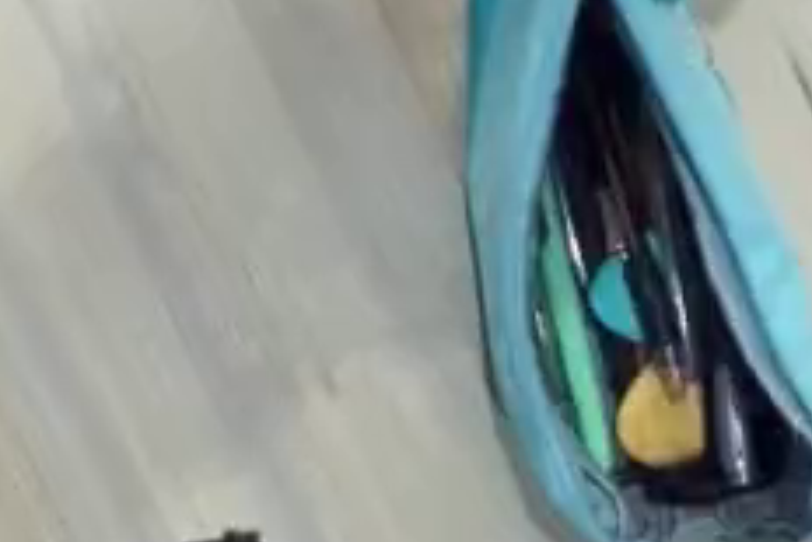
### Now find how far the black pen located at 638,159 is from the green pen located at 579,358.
My estimate is 7.1 cm.

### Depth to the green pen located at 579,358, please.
Approximately 44.6 cm.

